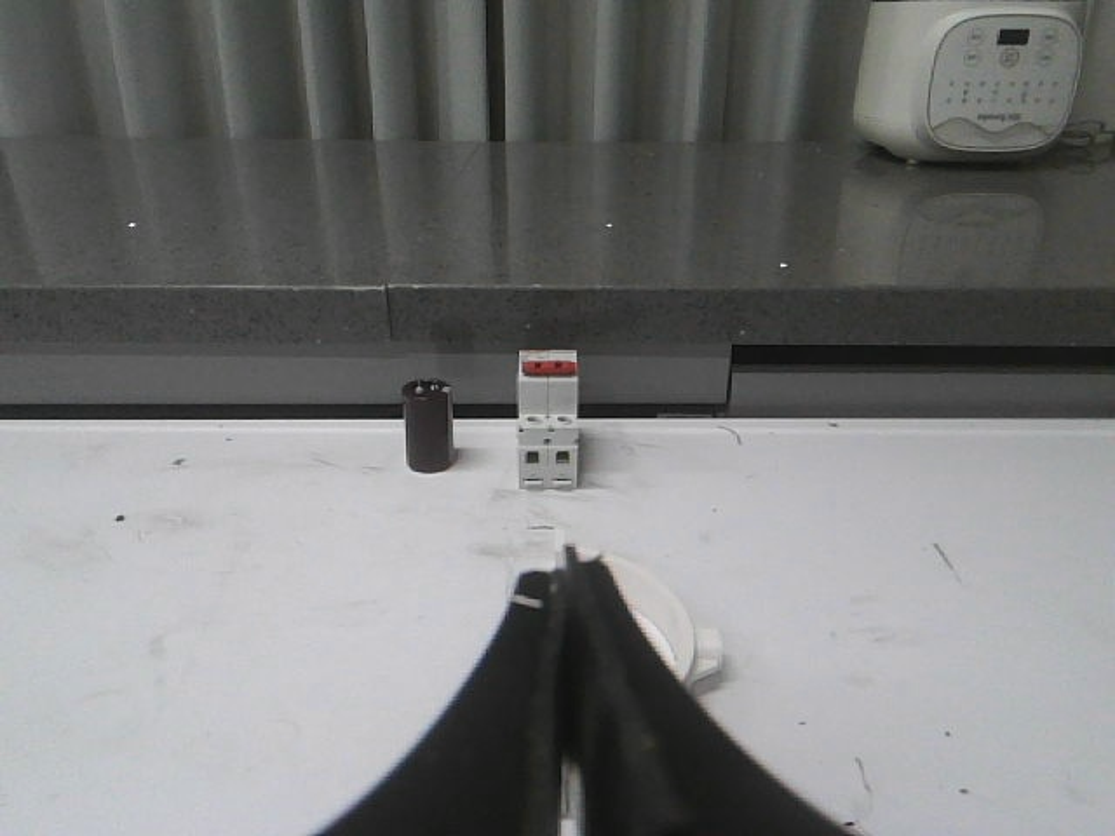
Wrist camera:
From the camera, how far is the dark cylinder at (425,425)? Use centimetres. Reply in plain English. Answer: The dark cylinder at (425,425) sits 51.5 cm from the camera.
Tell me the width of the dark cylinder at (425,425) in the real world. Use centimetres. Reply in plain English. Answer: The physical width of the dark cylinder at (425,425) comes out to 2.8 cm.
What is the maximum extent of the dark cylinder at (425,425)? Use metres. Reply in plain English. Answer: The physical length of the dark cylinder at (425,425) comes to roughly 0.057 m.
